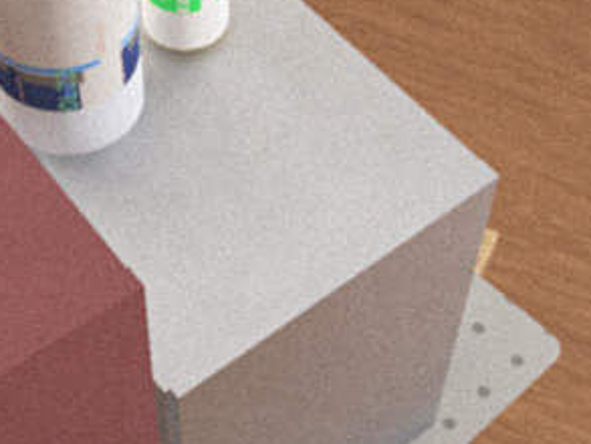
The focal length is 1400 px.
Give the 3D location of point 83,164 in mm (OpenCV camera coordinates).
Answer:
(-124, -34, 809)

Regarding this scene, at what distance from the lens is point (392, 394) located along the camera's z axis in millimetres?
960

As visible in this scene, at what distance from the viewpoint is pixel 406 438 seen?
3.461ft

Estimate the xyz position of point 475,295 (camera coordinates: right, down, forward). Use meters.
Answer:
(0.145, 0.059, 1.146)

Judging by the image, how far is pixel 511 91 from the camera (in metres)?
2.282

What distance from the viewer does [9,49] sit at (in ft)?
2.444

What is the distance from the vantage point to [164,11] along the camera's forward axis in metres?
0.830

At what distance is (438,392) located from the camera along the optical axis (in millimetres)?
1029

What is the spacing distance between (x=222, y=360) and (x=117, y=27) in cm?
18.8

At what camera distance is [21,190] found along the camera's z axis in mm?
405

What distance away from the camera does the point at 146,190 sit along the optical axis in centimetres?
80.0

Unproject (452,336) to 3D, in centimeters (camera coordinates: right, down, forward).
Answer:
(10.6, 7.7, 96.0)

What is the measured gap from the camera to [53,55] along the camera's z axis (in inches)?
29.14
